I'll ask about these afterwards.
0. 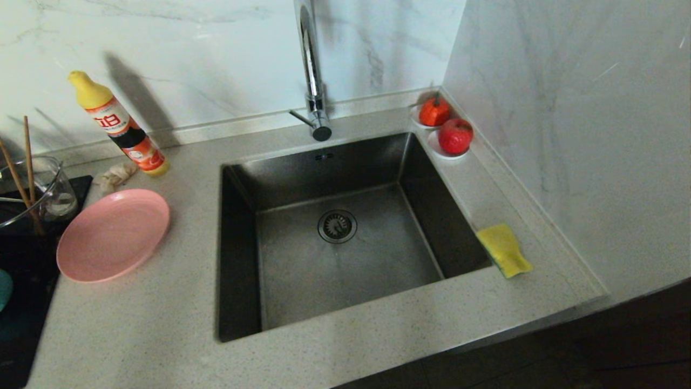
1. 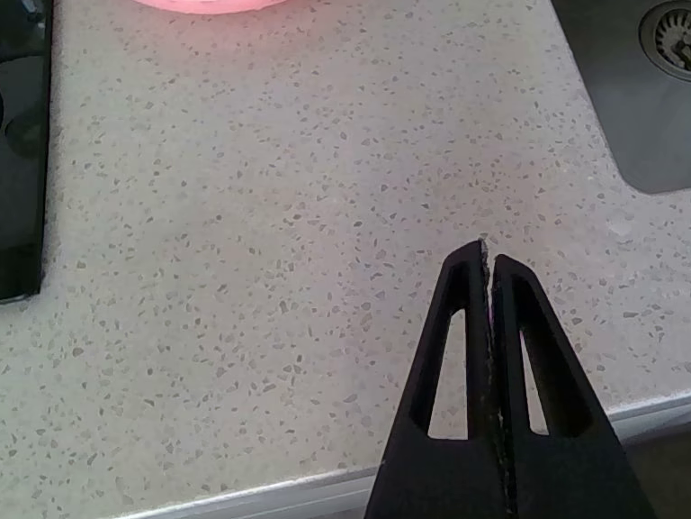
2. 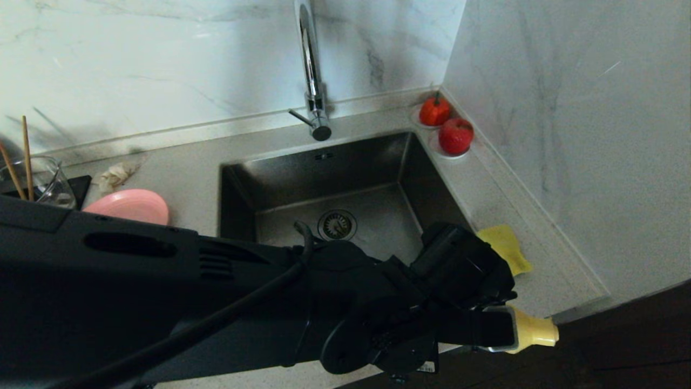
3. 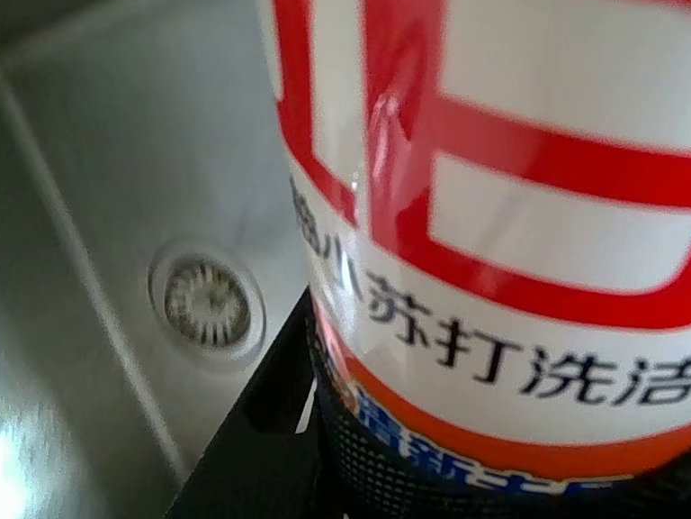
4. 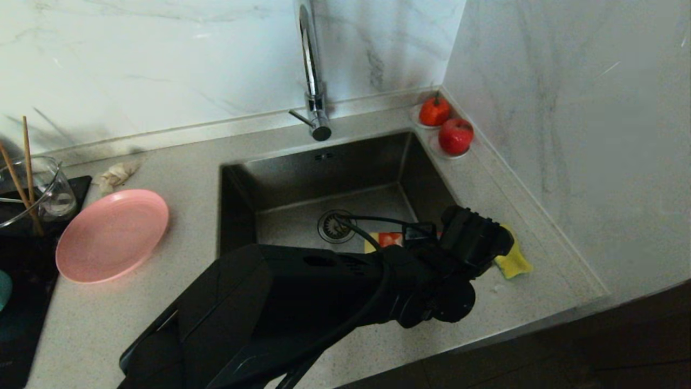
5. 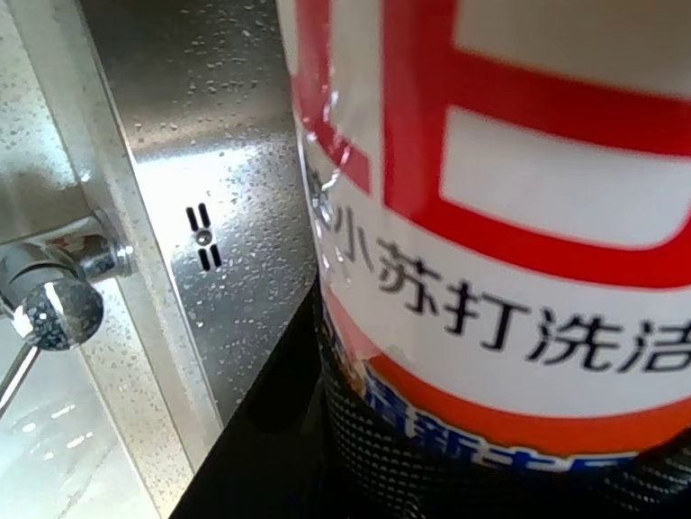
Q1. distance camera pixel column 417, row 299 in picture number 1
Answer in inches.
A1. 10.5

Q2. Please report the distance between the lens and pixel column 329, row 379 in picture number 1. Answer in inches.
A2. 10.1

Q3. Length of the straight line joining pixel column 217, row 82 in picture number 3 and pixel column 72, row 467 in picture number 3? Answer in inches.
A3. 13.5

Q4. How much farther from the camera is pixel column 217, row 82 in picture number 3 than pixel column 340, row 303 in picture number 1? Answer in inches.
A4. 7.5

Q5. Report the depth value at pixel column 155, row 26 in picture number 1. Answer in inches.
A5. 13.9

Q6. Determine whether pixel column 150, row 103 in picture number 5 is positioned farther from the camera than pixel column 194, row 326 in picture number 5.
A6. Nope

